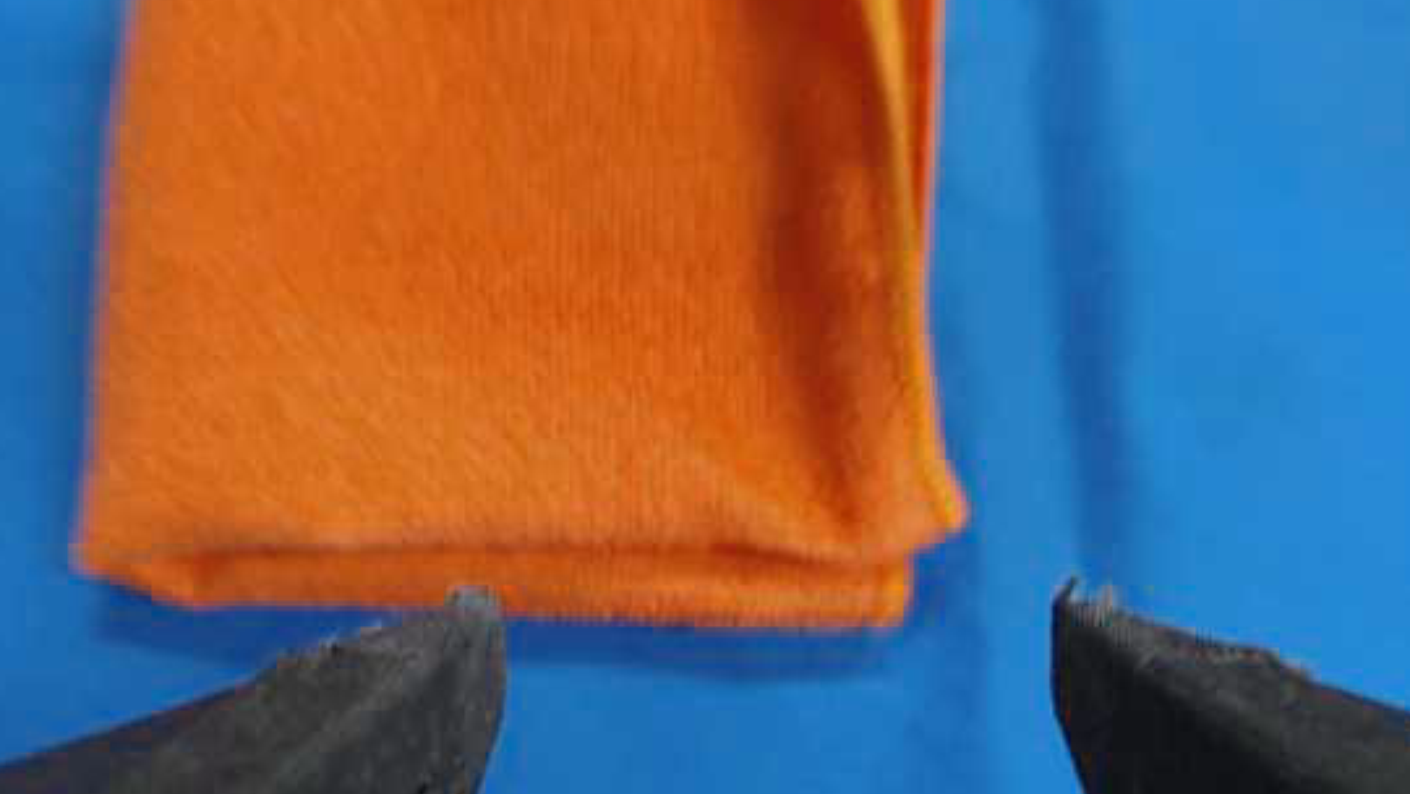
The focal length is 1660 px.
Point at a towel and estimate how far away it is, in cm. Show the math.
Location: (513, 265)
Edge pixels: (97, 292), (923, 292)
Apparent span = 923 - 97 = 826 px
Real span ~ 14.5 cm
Distance from the camera = focal length * real span / apparent span = 1660 * 14.5 / 826 = 29.1 cm
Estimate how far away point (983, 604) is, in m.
0.294
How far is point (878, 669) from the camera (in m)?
0.290
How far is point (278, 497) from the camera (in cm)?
27.7
